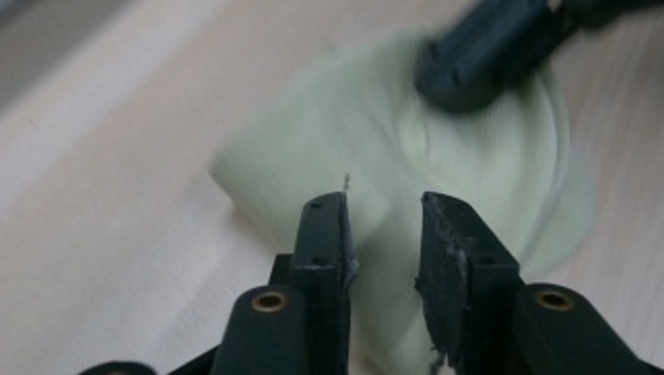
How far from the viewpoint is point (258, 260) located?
131 millimetres

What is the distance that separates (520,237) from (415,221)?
32mm

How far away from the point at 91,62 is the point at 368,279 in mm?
130

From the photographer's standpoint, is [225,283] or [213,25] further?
[213,25]

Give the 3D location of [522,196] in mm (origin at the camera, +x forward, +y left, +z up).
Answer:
(124, -54, -3)

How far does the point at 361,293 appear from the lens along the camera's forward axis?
10.1 cm

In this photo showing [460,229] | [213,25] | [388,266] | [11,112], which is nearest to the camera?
[460,229]

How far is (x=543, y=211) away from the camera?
0.403 ft

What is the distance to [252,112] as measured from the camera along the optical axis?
0.15 meters

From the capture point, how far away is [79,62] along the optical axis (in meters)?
0.16

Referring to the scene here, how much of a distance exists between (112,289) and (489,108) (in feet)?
0.39

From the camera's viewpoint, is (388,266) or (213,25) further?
(213,25)

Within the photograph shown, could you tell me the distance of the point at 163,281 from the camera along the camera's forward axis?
12.7 cm

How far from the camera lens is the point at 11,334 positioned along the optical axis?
0.12 m

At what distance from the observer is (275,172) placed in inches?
4.17

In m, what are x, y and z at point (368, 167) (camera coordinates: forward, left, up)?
(0.112, -0.009, 0.005)

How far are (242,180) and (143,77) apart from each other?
80mm
